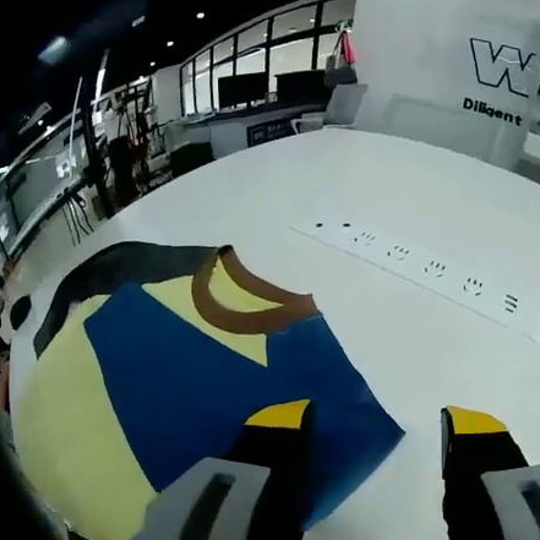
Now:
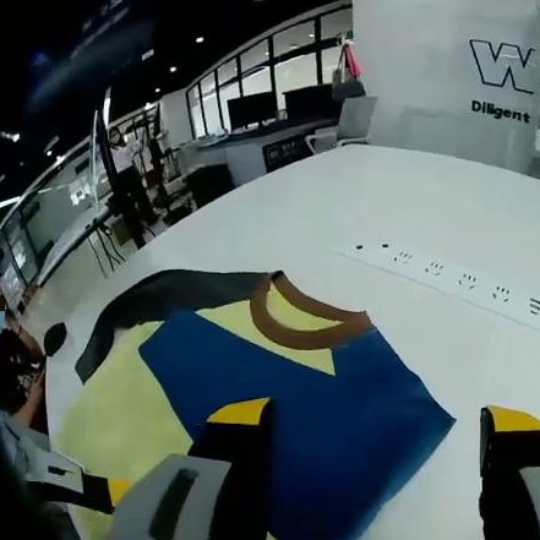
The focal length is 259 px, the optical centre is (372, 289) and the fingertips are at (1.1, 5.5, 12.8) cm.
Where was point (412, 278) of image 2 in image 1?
[374, 263]
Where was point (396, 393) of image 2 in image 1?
[335, 392]
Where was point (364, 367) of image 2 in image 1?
[301, 359]
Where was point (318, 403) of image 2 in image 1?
[247, 396]
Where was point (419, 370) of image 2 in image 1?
[366, 366]
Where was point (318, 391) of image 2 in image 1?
[249, 382]
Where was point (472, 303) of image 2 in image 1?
[438, 293]
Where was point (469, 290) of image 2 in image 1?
[436, 279]
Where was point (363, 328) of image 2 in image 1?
[305, 313]
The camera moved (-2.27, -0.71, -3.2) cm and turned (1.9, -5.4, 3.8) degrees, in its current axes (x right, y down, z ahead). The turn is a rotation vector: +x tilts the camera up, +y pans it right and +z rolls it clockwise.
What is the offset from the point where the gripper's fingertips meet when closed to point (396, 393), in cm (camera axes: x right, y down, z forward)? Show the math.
Match in image 1: (335, 392)
Lens distortion: too large to triangulate
Depth by eye ≈ 18.6 cm
Right of the camera ≈ 1.8 cm
Down from the camera ≈ 8.0 cm
Offset = (right, down, depth) − fingertips = (1.8, 8.0, 18.6) − (1.1, 5.5, 12.8) = (0.7, 2.5, 5.8) cm
Is that point where the fingertips would close? no
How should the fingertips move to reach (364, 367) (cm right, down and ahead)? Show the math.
Match in image 1: (301, 359)
Lens distortion: too large to triangulate
Depth by eye ≈ 20.5 cm
Right of the camera ≈ -0.7 cm
Down from the camera ≈ 6.4 cm
Offset = (right, down, depth) − fingertips = (-0.7, 6.4, 20.5) − (1.1, 5.5, 12.8) = (-1.8, 0.9, 7.7) cm
Is that point where the fingertips would close? no
